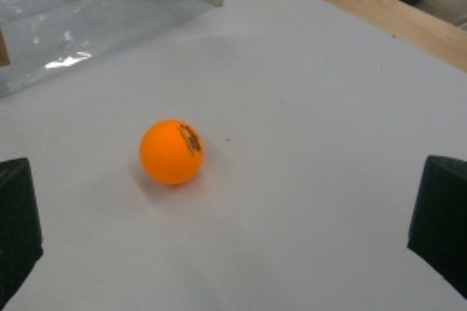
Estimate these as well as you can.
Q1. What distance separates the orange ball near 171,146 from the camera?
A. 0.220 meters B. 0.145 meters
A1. A

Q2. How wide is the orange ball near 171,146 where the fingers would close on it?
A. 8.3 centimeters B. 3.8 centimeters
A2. B

